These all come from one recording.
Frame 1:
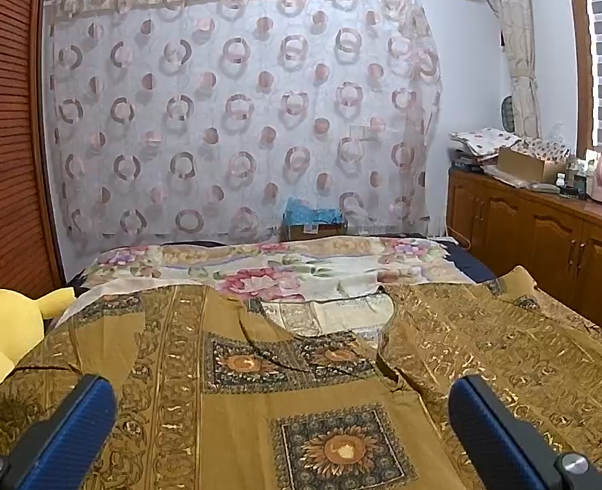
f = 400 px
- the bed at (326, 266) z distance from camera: 1.40 meters
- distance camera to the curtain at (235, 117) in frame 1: 2.08 meters
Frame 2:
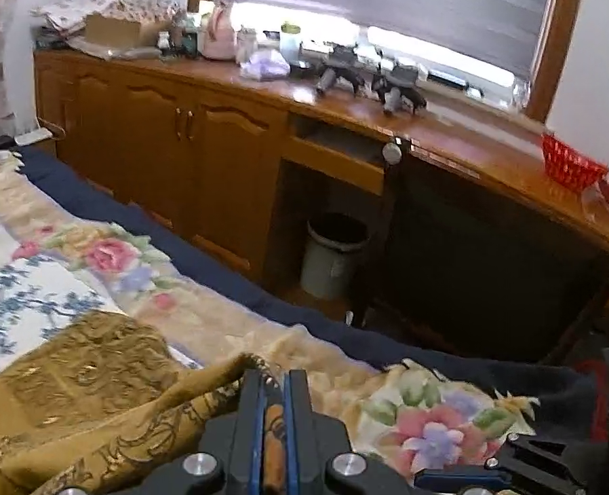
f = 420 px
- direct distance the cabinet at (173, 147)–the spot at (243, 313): 0.90 meters
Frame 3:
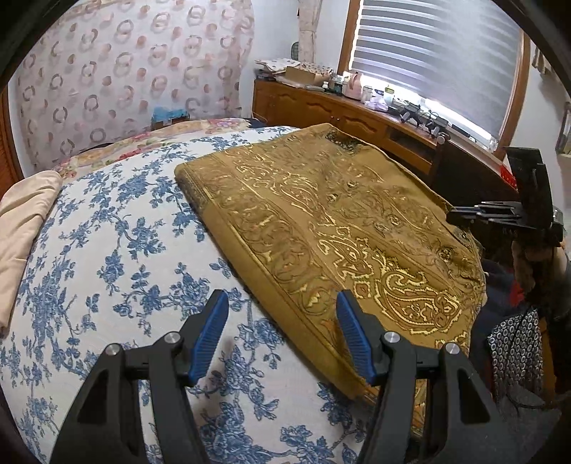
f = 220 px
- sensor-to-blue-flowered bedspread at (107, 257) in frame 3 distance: 0.16 meters
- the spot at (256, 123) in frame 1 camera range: 2.12 meters
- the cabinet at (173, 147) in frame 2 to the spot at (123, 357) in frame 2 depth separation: 1.14 meters
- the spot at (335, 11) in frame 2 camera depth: 1.43 meters
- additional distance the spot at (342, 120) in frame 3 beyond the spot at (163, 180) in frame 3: 1.04 meters
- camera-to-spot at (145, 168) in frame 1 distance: 2.06 meters
